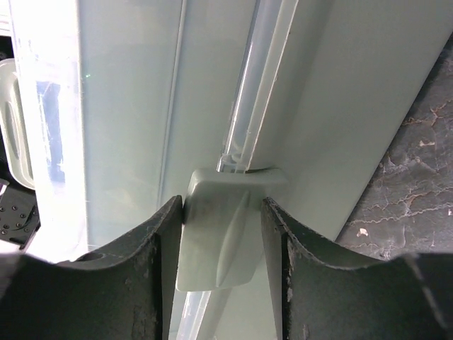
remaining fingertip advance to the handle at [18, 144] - 16.2 cm.
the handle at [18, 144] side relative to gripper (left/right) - Left.
